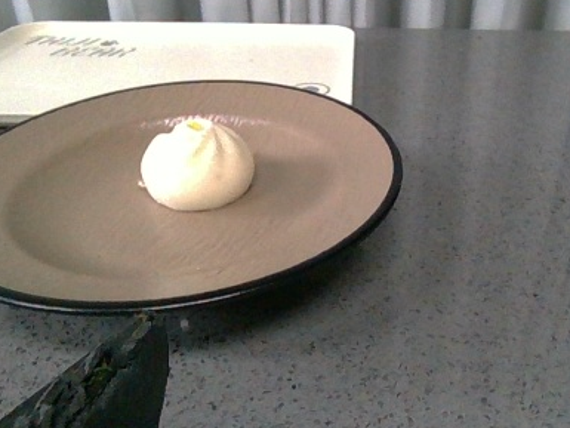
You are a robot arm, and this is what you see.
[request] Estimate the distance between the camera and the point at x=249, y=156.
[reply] about 31.4 centimeters
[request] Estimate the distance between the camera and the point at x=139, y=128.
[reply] about 37.1 centimeters
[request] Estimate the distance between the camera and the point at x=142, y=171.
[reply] about 31.6 centimeters
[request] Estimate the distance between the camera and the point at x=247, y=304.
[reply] about 28.2 centimeters
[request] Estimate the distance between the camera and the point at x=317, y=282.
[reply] about 29.3 centimeters
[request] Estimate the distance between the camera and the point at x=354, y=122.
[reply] about 33.9 centimeters
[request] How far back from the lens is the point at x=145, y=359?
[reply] about 9.4 centimeters
